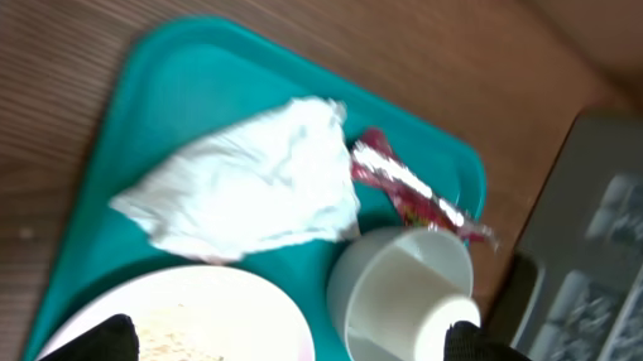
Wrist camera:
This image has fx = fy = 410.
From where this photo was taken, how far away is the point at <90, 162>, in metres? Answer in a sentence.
The camera sees the point at <90, 162> at a depth of 0.221 metres.
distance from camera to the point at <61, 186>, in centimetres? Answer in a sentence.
From where the picture was taken, the point at <61, 186> is about 21.8 centimetres away.
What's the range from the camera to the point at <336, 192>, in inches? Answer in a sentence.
Seen from the camera, the point at <336, 192> lies at a depth of 11.2 inches.
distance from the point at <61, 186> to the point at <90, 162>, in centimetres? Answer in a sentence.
The distance from the point at <61, 186> to the point at <90, 162> is 2.1 centimetres.
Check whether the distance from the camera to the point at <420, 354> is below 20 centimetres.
No
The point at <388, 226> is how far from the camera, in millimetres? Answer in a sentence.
The camera sees the point at <388, 226> at a depth of 339 millimetres.
